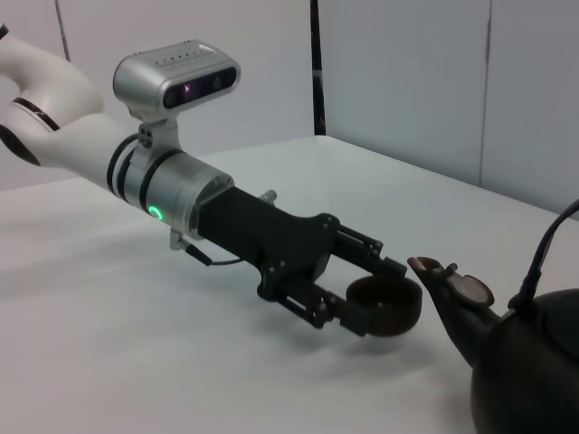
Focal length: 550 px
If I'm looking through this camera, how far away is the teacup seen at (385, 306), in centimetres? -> 37.9cm.
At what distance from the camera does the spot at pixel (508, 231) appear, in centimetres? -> Roughly 58.2cm.
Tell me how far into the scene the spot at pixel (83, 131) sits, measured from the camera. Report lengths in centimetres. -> It's roughly 42.9cm from the lens.
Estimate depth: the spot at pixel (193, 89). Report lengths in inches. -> It's about 14.8in away.
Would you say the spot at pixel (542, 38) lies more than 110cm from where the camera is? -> no
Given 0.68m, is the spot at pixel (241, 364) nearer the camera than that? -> yes
